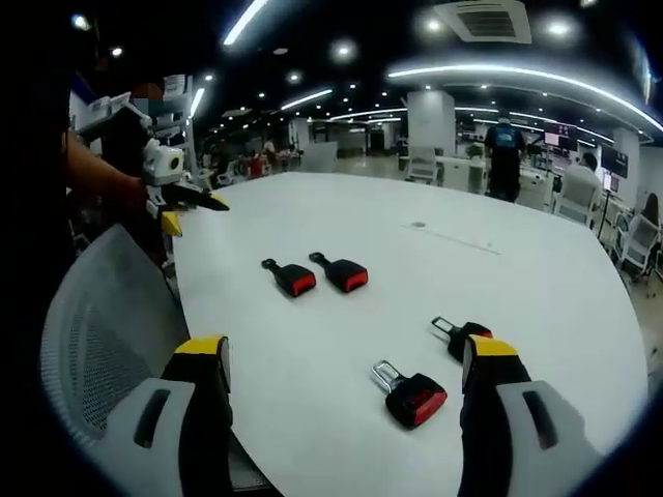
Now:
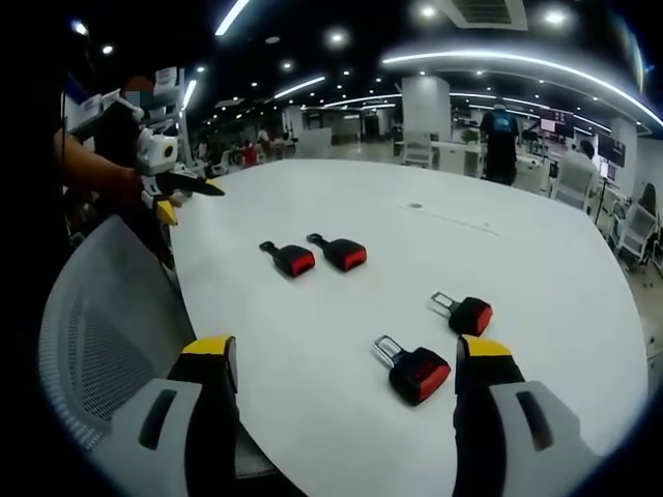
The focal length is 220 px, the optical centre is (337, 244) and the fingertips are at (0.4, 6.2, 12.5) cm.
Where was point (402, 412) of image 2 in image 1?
[398, 435]
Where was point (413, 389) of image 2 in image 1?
[409, 414]
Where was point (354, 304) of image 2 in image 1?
[354, 327]
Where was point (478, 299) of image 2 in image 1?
[478, 325]
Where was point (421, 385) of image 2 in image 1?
[416, 411]
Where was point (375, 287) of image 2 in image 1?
[375, 309]
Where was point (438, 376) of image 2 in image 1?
[434, 402]
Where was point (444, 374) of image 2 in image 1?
[441, 400]
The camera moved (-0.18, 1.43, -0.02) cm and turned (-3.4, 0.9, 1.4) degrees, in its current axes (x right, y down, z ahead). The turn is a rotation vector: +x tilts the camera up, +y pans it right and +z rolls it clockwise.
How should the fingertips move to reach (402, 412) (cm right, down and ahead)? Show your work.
In image 1: (398, 435)
Lens distortion: too large to triangulate
Estimated depth ~ 16.3 cm
Right of the camera ~ 6.4 cm
Down from the camera ~ 16.6 cm
Offset = (right, down, depth) - fingertips = (6.4, 16.6, 16.3) - (0.4, 6.2, 12.5) = (6.0, 10.4, 3.8) cm
Between the fingers? no
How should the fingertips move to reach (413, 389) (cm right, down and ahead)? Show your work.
In image 1: (409, 414)
Lens distortion: too large to triangulate
Estimated depth ~ 16.4 cm
Right of the camera ~ 7.0 cm
Down from the camera ~ 13.6 cm
Offset = (right, down, depth) - fingertips = (7.0, 13.6, 16.4) - (0.4, 6.2, 12.5) = (6.6, 7.4, 3.9) cm
Between the fingers? no
